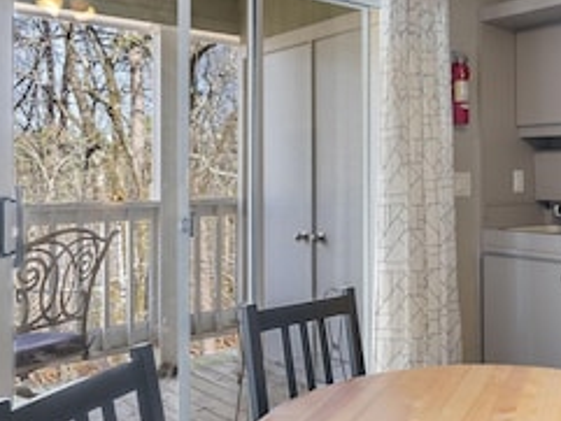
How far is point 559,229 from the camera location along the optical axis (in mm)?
3545

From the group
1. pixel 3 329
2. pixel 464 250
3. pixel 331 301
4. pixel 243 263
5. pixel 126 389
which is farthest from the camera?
pixel 464 250

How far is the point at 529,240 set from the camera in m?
3.37

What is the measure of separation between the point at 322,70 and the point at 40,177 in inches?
57.1

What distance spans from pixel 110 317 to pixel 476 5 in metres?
2.33

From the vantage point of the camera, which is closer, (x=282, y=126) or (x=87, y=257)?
(x=87, y=257)

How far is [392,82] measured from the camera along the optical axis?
319 cm

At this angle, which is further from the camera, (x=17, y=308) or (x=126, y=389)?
(x=17, y=308)

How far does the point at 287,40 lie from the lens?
10.8 feet

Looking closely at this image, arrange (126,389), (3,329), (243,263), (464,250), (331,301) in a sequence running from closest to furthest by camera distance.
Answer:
(126,389), (331,301), (3,329), (243,263), (464,250)

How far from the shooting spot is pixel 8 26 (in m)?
2.52

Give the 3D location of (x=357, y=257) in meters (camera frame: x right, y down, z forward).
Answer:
(0.39, 0.23, 3.52)

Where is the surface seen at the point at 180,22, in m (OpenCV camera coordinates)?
(-0.36, -0.73, 2.87)

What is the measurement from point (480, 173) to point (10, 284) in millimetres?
2209

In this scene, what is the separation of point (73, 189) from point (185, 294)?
58cm

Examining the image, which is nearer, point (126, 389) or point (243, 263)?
point (126, 389)

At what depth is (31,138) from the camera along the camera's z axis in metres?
2.62

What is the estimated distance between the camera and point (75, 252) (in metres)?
2.73

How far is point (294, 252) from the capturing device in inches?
144

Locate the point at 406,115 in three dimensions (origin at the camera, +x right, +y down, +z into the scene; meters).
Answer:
(0.58, -0.44, 3.22)

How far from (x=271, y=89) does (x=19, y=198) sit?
1.22 meters

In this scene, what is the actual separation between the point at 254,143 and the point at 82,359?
1.03 m

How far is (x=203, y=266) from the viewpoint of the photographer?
2.97 metres
